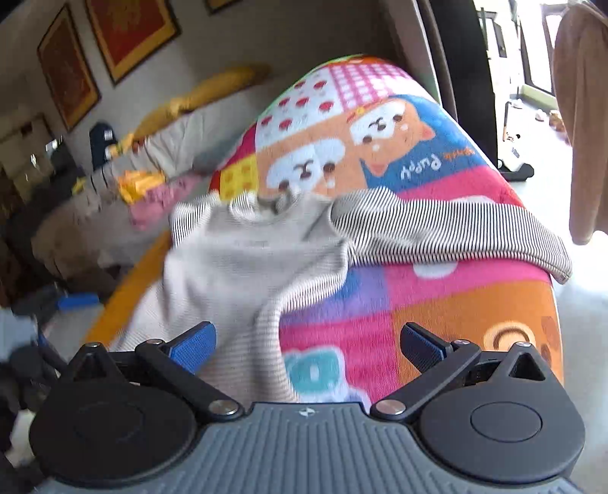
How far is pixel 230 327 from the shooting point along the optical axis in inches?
11.94

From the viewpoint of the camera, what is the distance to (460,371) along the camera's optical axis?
7.1 centimetres

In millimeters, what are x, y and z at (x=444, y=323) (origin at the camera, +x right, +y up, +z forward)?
(119, -56, 230)

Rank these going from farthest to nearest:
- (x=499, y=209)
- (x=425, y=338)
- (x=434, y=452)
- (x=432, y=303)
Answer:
(x=499, y=209) → (x=432, y=303) → (x=425, y=338) → (x=434, y=452)

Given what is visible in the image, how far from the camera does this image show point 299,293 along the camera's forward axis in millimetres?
307

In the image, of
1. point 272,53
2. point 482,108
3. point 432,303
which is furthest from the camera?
point 272,53

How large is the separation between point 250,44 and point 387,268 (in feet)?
4.601

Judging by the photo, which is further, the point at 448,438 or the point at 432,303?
the point at 432,303

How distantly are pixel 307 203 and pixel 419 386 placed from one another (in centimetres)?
38.0

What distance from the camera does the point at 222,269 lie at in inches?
15.24

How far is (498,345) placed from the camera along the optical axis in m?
0.192

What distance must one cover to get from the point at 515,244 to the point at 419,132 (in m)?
0.240

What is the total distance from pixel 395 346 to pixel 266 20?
1.480 m

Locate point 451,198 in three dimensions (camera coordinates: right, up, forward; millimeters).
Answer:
(193, 85, 351)

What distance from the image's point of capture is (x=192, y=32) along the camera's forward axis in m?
1.097

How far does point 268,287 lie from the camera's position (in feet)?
1.105

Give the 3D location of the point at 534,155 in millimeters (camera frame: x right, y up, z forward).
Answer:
(1490, 702, 1362)

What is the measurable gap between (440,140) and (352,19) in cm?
103.5

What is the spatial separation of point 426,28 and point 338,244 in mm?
556

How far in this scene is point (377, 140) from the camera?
432mm

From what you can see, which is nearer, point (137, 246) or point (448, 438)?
point (448, 438)

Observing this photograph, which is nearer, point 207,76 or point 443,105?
point 443,105

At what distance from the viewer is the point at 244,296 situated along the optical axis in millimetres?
337
